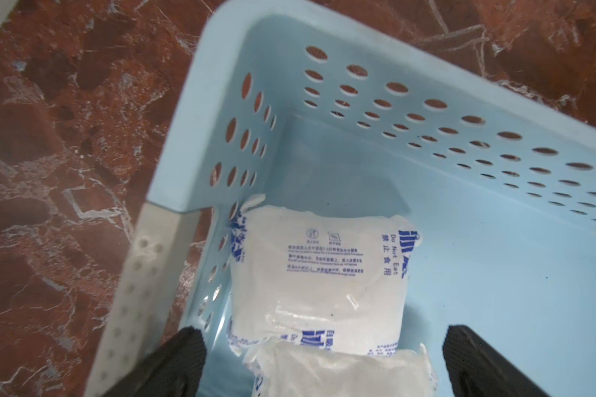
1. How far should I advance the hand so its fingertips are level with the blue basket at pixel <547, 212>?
It's 79 millimetres.
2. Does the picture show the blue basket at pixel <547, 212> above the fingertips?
Yes.
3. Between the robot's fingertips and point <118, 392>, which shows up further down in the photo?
Point <118, 392> is further down in the photo.
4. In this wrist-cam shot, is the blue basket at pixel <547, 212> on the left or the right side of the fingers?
Should be right.
